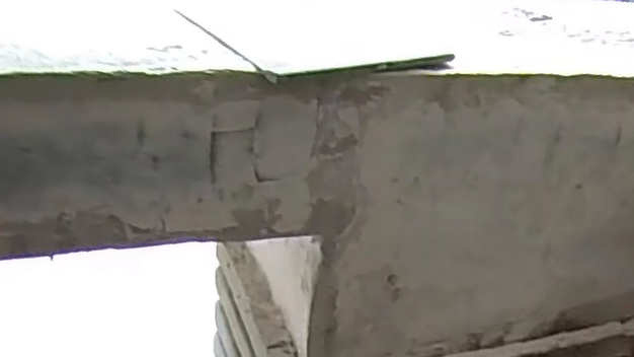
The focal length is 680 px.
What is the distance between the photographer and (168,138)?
0.279 m

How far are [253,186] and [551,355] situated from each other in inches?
8.97

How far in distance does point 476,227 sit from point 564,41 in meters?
0.127

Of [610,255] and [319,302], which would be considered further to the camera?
[610,255]

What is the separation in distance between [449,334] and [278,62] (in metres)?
0.191

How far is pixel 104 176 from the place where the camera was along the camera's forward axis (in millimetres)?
275

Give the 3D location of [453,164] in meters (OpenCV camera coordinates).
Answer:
(0.068, -0.007, 0.339)

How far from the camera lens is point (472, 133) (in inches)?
13.22

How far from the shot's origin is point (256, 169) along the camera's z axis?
11.82 inches

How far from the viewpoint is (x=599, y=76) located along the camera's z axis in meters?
0.351

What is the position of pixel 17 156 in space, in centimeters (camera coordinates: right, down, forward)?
(-11.4, -0.8, 25.9)

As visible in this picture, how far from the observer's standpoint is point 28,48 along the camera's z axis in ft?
0.891

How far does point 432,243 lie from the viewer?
1.163ft

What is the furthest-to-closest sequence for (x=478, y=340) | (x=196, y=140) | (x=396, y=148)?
(x=478, y=340) → (x=396, y=148) → (x=196, y=140)

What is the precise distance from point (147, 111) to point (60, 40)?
0.166ft

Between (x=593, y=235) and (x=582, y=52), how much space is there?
0.348ft

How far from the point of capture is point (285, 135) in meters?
0.299

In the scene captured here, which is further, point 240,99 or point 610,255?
point 610,255

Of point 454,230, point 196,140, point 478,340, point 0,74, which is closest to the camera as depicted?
point 0,74

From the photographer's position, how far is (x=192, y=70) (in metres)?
0.275

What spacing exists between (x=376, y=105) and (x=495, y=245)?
0.118 metres

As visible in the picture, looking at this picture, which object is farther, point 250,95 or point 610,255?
point 610,255

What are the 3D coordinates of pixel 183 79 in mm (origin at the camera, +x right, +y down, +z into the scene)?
(-54, -40, 273)
